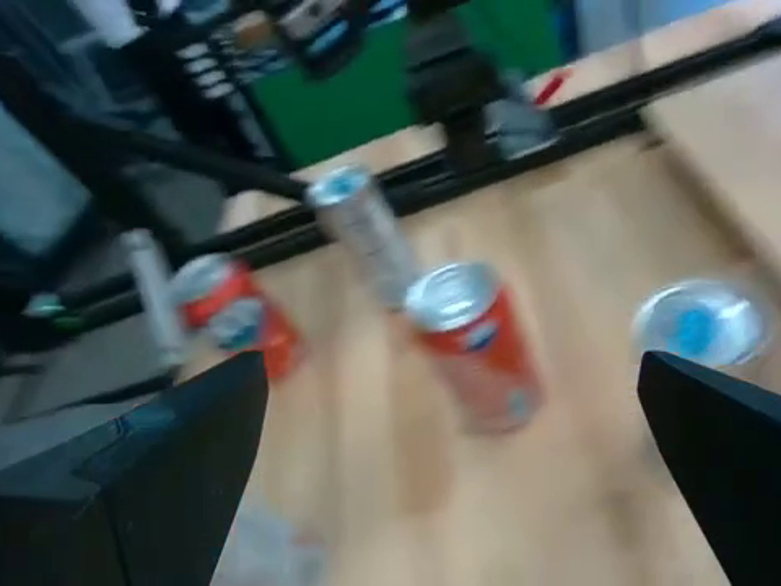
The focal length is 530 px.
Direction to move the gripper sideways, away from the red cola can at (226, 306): right.
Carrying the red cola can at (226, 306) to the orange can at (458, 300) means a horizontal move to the right in the frame.
